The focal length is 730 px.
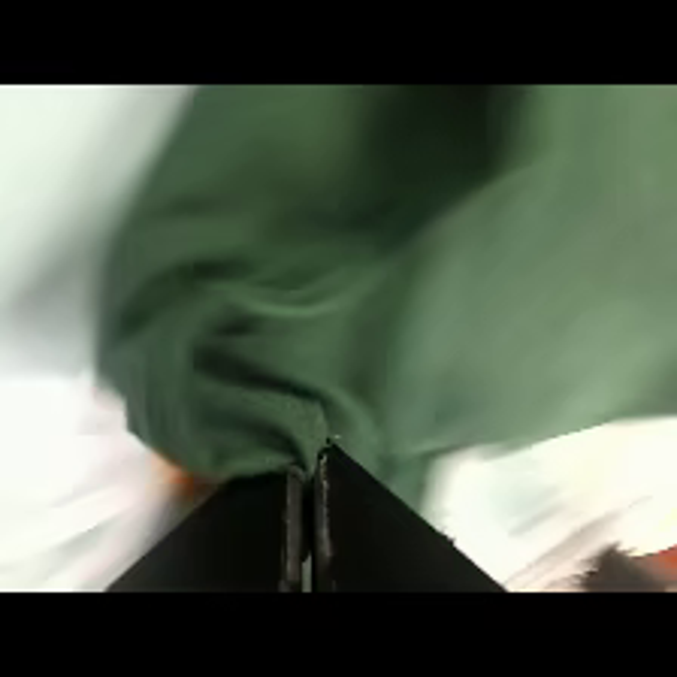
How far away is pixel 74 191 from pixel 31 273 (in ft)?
0.07

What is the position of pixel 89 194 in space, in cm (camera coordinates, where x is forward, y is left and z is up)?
(16.0, 5.0, 3.4)

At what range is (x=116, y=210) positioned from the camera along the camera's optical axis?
0.17 m

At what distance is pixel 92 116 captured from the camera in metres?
0.15

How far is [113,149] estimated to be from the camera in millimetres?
160

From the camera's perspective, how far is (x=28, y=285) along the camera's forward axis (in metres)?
0.16

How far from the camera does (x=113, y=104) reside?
155mm

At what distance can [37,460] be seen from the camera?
0.606 feet

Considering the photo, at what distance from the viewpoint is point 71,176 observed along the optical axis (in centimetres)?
15.6

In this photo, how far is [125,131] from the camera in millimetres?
160

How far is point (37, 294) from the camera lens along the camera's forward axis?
0.532ft

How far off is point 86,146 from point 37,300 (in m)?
0.04

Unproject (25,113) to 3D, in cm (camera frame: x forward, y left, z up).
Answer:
(14.3, 5.7, 4.7)

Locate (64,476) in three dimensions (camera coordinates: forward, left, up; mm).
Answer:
(192, 66, -33)

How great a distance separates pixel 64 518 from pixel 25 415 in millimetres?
39

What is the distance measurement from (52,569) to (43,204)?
10.8cm

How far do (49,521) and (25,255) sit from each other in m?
0.08
